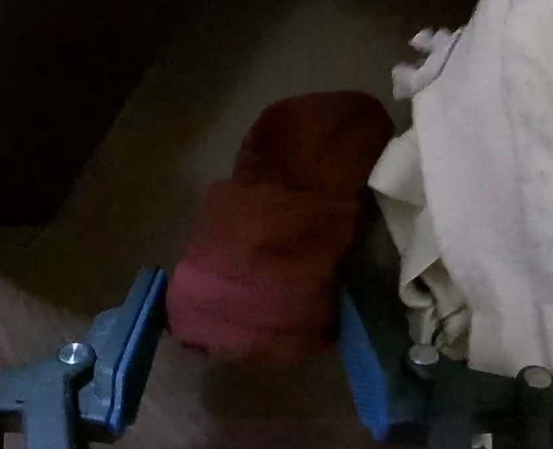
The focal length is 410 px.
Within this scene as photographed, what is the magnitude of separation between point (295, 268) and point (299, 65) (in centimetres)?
6.3

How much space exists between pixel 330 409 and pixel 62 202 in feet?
0.453

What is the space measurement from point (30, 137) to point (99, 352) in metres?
0.092

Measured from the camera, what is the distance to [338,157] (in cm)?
10.6

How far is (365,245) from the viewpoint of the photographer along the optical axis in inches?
4.44

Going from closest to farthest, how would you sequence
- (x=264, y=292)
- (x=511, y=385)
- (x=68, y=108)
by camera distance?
(x=511, y=385)
(x=264, y=292)
(x=68, y=108)

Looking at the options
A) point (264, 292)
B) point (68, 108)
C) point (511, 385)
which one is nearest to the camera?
point (511, 385)

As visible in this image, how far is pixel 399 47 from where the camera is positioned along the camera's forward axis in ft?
0.351

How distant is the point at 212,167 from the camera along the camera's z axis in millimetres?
132

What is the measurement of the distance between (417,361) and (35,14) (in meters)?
0.138

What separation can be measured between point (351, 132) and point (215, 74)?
0.054 m

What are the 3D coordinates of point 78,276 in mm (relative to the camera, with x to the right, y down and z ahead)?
(-84, 24, 159)

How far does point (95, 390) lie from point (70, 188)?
11.5cm

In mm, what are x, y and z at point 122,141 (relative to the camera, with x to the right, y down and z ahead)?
(-60, -32, 147)

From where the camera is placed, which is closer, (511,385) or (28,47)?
(511,385)

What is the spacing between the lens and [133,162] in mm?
145

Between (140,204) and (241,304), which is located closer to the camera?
(241,304)

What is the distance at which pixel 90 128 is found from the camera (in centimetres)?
14.7

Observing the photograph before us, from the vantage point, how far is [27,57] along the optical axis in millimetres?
103

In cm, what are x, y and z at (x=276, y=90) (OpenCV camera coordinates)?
(0.0, -4.2, 12.2)

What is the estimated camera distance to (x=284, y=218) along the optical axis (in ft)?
0.322

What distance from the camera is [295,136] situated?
0.355ft

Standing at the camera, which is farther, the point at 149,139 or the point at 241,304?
the point at 149,139
